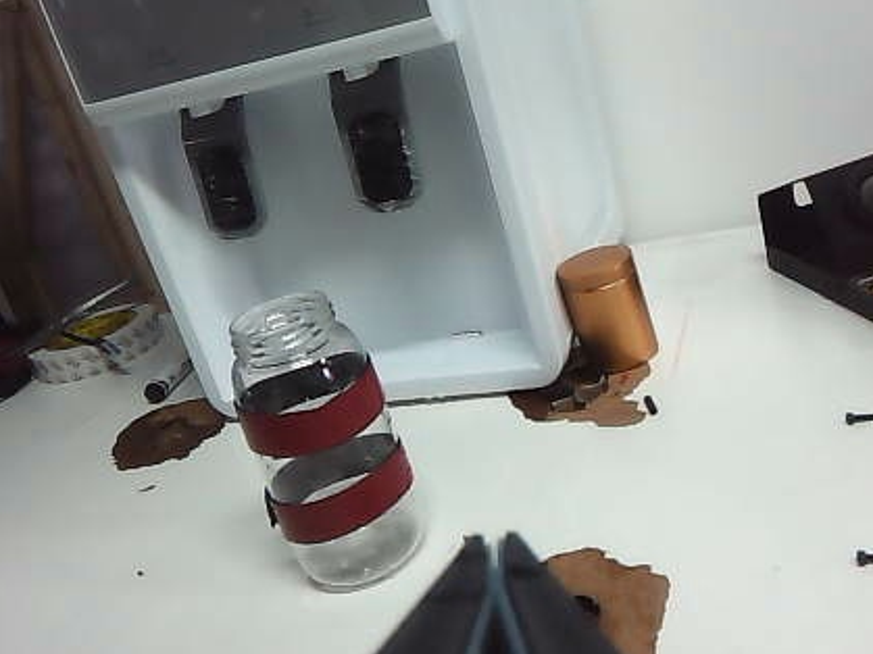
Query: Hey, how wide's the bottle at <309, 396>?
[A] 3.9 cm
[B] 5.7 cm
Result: B
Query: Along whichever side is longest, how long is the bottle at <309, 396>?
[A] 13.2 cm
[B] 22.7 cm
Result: A
